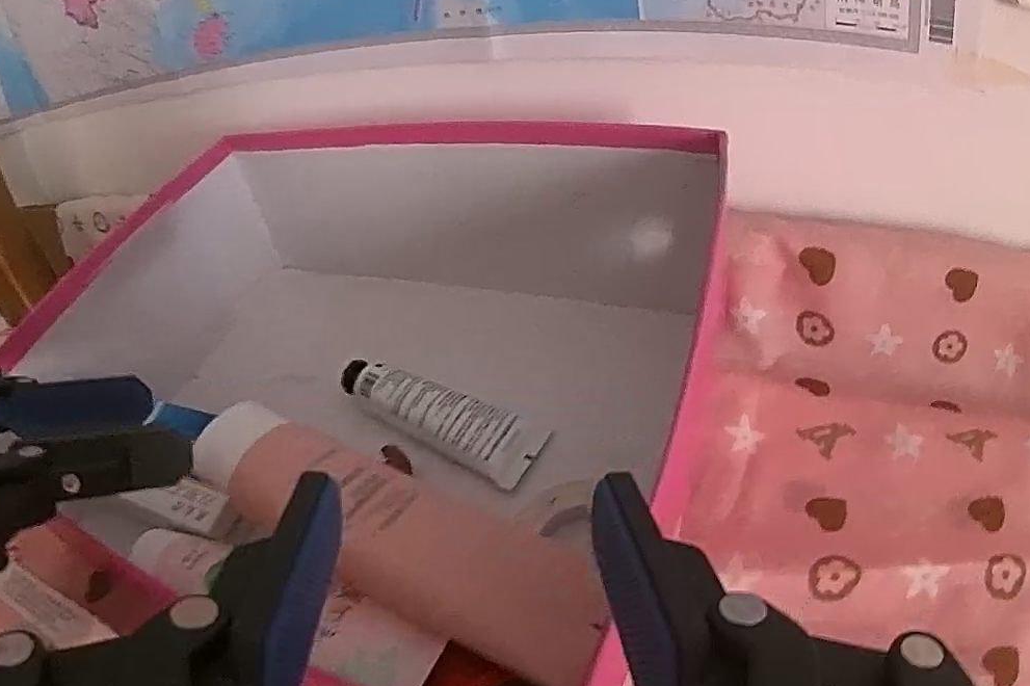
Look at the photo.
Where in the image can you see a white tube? [452, 420]
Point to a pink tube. [426, 529]
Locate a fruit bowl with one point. not in the image
